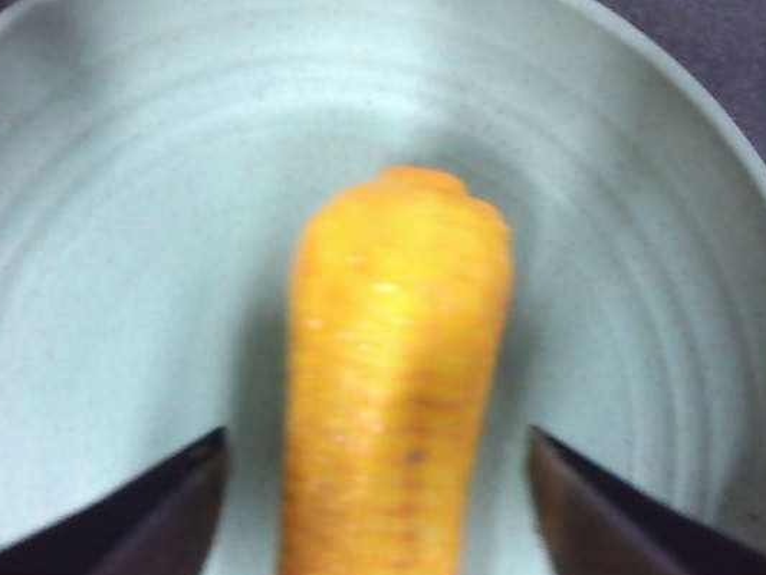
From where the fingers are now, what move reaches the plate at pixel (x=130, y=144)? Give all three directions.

53 millimetres left, 57 millimetres up, 29 millimetres forward.

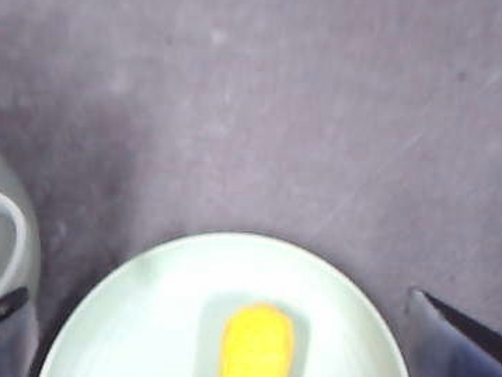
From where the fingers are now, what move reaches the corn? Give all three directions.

20 millimetres right, 128 millimetres down, 162 millimetres forward.

